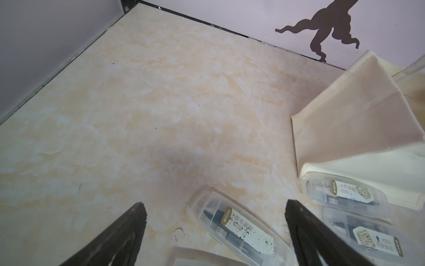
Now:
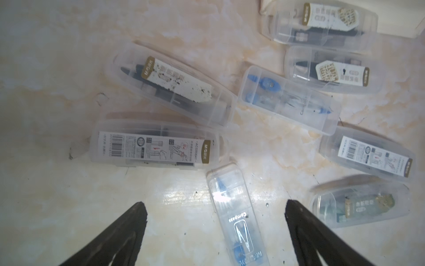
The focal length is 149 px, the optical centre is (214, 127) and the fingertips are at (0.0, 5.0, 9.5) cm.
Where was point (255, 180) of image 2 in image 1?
out of view
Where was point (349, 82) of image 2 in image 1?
[386, 250]
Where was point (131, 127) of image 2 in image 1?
out of view
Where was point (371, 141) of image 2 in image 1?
out of view
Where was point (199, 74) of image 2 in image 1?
[262, 225]
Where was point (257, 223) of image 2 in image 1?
out of view
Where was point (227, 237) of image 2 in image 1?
out of view
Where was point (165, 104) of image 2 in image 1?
[232, 249]
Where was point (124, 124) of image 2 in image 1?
out of view
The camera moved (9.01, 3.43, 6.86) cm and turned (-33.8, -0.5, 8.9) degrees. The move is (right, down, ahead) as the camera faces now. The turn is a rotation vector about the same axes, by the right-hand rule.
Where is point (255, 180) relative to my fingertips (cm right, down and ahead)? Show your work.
Match in image 1: out of view, so can't triangulate
Depth by eye ≈ 18.6 cm
Right of the camera ≈ 5.2 cm
Down from the camera ≈ 6.2 cm
Offset = (right, down, depth) - fingertips = (5.2, 6.2, 18.6) - (0.0, 5.0, 9.5) = (5.2, 1.2, 9.1) cm
If I closed now, would that point be between the fingertips? no
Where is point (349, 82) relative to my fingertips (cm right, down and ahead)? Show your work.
Match in image 1: (386, 250)
Lens distortion: small, but non-square pixels can throw off triangulation
Depth by eye ≈ 18.1 cm
Right of the camera ≈ 16.5 cm
Down from the camera ≈ -5.1 cm
Offset = (right, down, depth) - fingertips = (16.5, -5.1, 18.1) - (0.0, 5.0, 9.5) = (16.5, -10.1, 8.6) cm
If I closed now, would that point be between the fingertips? no
